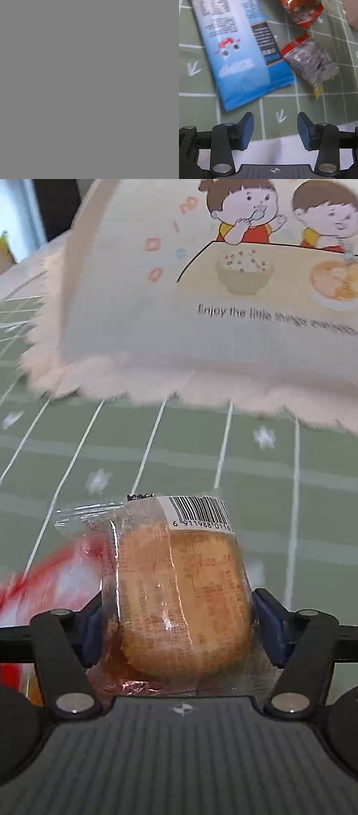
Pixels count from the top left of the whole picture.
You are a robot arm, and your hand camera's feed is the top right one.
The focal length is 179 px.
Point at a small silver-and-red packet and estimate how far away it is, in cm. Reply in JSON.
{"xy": [310, 59], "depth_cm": 23.3}
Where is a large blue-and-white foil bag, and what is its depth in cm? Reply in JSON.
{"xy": [238, 49], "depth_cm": 17.7}
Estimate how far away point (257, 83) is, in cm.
18.3
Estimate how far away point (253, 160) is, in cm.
17.0
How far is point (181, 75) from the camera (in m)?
0.15
